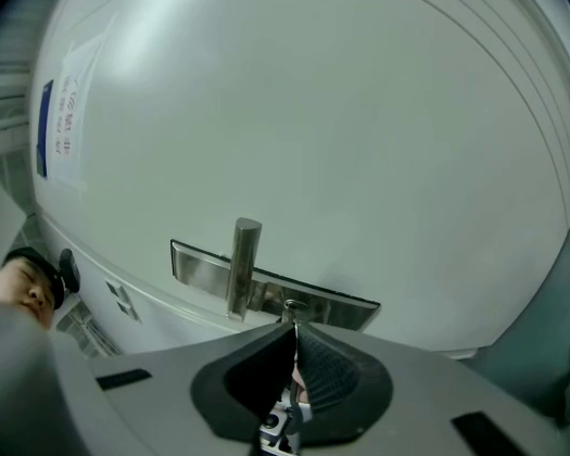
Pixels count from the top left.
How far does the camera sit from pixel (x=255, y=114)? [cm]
15.4 cm

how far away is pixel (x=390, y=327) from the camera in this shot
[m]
0.234 m

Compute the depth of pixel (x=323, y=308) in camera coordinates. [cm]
21.9 cm

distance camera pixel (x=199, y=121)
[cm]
16.0 cm

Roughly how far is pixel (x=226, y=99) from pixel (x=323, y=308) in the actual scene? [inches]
11.5 in

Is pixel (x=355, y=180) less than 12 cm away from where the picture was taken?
no

